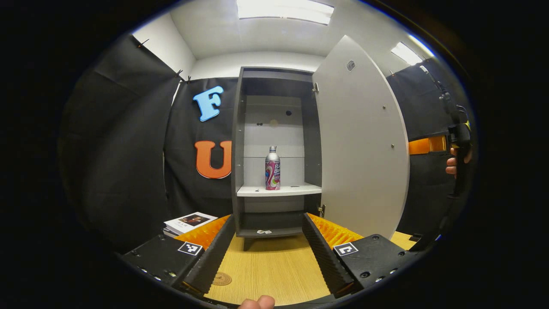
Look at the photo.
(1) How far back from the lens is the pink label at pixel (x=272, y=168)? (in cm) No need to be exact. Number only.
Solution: 52
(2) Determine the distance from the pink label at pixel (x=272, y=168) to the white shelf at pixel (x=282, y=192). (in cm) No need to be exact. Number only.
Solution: 11
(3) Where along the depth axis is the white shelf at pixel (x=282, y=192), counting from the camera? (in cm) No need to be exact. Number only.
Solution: 47
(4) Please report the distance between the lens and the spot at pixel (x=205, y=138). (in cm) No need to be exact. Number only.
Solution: 88
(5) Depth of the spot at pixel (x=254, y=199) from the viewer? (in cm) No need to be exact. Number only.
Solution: 68
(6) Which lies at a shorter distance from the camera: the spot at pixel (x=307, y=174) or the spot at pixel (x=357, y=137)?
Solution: spot at pixel (x=357, y=137)
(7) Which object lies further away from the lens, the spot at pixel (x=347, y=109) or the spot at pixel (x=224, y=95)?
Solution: spot at pixel (x=224, y=95)
